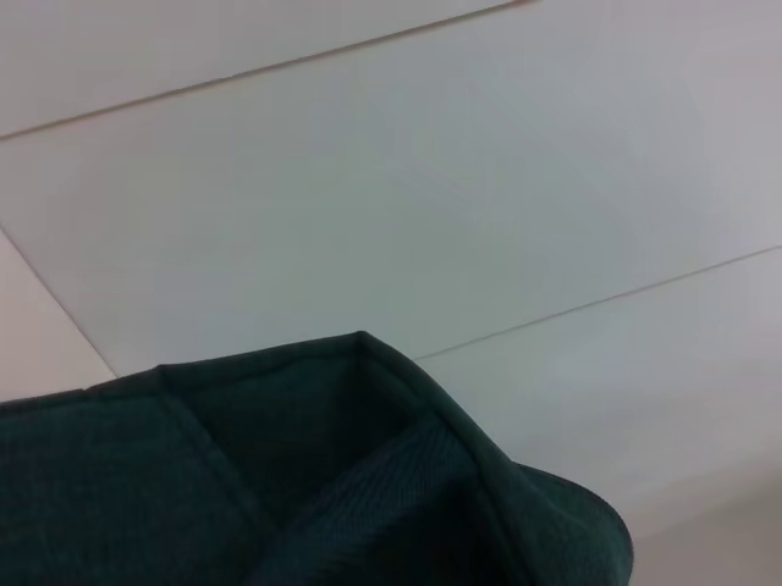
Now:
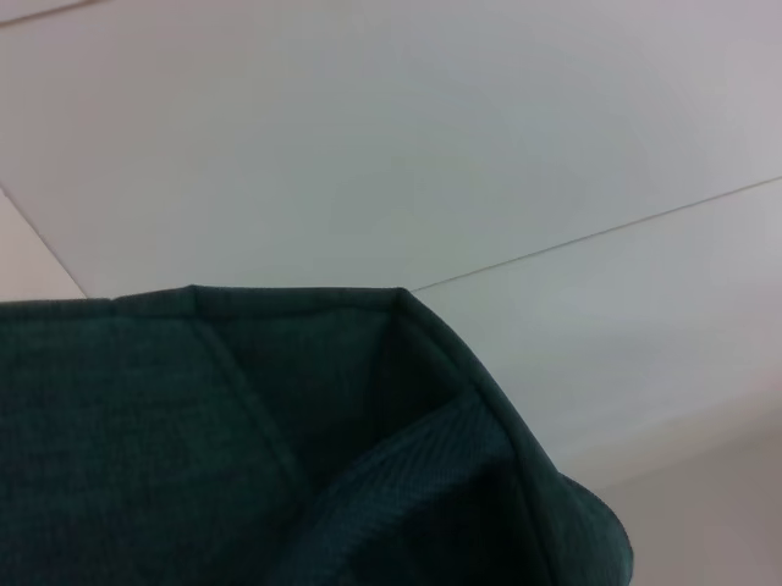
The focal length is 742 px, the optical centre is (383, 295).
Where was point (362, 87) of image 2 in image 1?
[366, 170]
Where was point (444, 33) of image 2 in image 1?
[442, 122]
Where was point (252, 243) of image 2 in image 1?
[262, 311]
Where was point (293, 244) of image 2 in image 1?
[302, 312]
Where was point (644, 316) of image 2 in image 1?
[648, 376]
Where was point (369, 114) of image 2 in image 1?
[373, 194]
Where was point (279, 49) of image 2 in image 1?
[288, 139]
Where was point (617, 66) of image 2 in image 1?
[608, 147]
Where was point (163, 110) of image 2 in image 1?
[180, 194]
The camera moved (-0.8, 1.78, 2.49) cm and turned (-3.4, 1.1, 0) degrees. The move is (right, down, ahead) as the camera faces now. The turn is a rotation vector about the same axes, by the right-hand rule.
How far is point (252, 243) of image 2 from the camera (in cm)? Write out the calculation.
Same point in image 1: (262, 311)
Lens distortion: small
Corrected for the turn = (262, 311) rotated by (3.4, -1.1, 0) degrees = (247, 267)
Shift in y = 267 - 243 = 24 px
Pixels from centre = 267 - 295 = -28 px
Depth = (focal length * move down - pixels from centre * move ahead) / shift = (742 * 1.78 - (-28) * 2.49) / 24 = (1320.76 - (-69.72)) / 24 = 1390.48 / 24 = 57.9 cm
